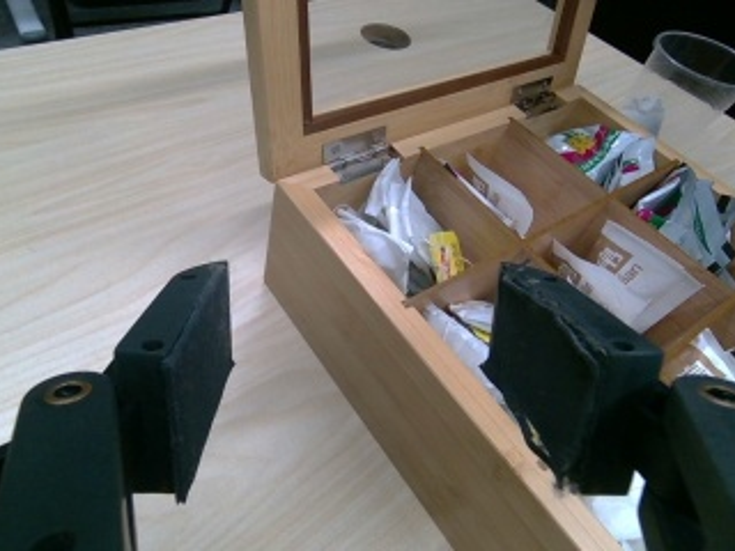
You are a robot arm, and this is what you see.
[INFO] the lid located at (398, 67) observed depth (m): 0.445
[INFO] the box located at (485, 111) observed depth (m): 0.280
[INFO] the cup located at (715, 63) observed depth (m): 0.345
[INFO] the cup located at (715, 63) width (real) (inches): 2.3
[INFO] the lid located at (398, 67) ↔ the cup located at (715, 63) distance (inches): 9.1
